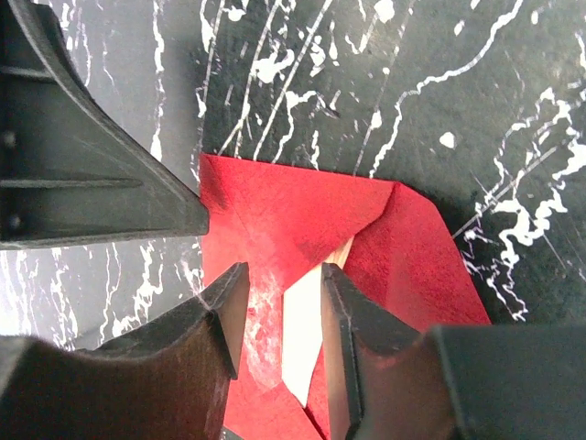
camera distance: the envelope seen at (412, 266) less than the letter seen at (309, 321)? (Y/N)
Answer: Y
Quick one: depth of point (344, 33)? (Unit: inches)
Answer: 5.6 inches
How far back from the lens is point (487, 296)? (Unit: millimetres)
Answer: 131 millimetres
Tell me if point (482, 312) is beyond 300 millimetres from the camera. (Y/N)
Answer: N
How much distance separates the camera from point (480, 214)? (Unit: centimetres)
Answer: 12.7 centimetres
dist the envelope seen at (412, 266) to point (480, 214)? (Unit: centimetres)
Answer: 3.0 centimetres
